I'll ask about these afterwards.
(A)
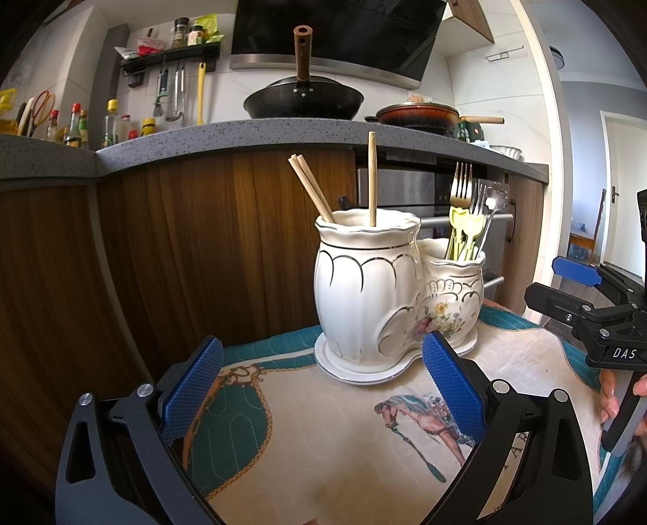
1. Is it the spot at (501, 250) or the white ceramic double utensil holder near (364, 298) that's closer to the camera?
That would be the white ceramic double utensil holder near (364, 298).
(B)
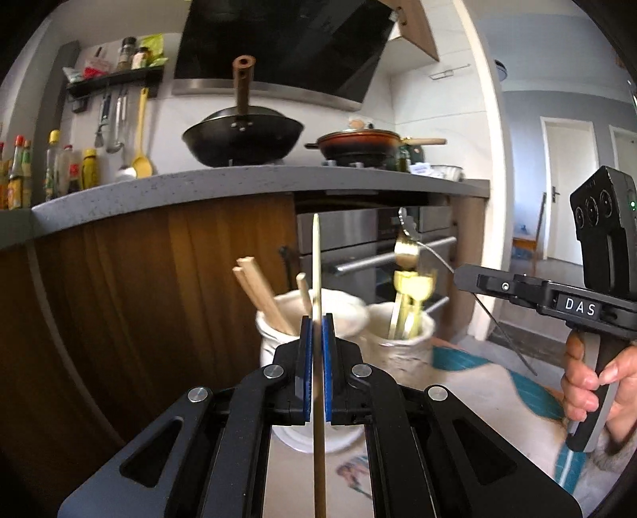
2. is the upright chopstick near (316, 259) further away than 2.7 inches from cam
yep
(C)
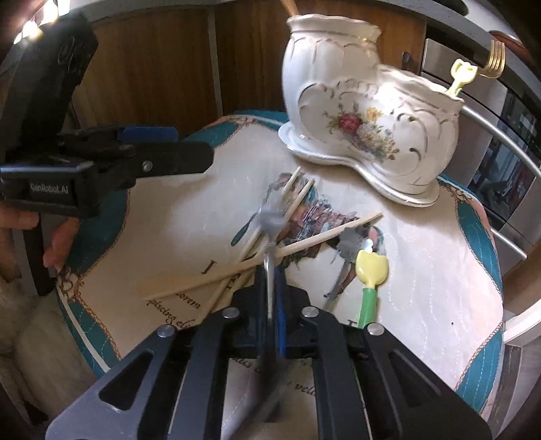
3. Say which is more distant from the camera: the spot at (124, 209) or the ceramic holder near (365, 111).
The spot at (124, 209).
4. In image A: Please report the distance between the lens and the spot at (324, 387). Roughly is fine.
I'd say 9 inches.
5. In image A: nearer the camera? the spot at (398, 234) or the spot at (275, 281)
I'd say the spot at (398, 234).
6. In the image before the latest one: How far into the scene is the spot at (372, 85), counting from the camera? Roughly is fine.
46 inches.
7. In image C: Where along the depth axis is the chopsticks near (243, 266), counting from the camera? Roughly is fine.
I'd say 5 inches.
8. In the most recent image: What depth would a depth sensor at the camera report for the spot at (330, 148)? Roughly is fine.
7 inches from the camera.
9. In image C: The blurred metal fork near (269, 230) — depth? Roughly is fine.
Depth: 6 inches.
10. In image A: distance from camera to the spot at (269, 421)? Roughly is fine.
The spot at (269, 421) sits about 7 inches away.
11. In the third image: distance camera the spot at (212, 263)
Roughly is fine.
The depth is 5 inches.
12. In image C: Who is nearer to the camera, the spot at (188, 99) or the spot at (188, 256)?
Going with the spot at (188, 256).
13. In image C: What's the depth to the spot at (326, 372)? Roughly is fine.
2 inches or so.
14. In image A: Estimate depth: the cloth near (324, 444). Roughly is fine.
Somewhere near 6 inches.
